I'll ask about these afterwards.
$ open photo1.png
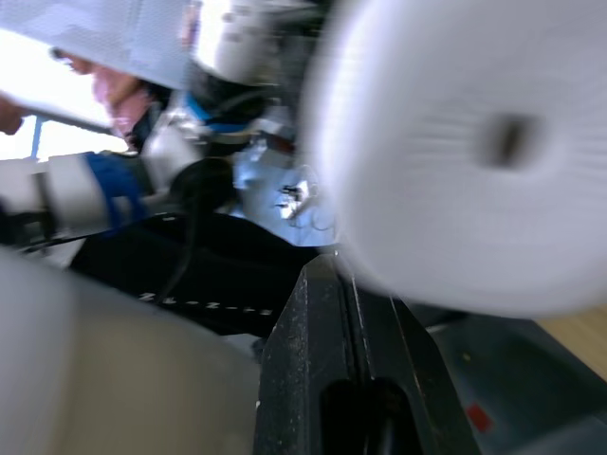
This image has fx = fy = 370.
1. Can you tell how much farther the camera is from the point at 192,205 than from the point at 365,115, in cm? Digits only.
25.6
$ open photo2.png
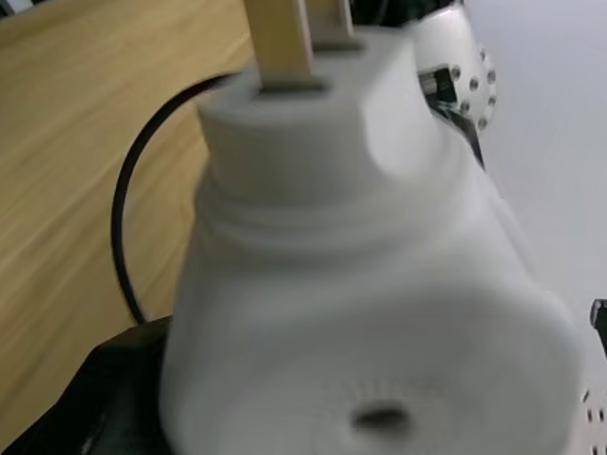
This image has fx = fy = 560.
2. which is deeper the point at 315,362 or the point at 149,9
point at 149,9
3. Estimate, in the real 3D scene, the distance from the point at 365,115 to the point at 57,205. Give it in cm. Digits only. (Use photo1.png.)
27.1
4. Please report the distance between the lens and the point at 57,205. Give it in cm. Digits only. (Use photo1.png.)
25.9
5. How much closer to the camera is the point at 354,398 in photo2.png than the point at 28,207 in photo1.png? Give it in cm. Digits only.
18.4
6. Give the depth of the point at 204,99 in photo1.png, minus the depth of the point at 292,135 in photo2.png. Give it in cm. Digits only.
20.7
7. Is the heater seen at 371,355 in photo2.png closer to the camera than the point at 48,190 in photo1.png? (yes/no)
yes
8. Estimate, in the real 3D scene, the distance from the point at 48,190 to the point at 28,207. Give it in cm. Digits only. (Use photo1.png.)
1.8
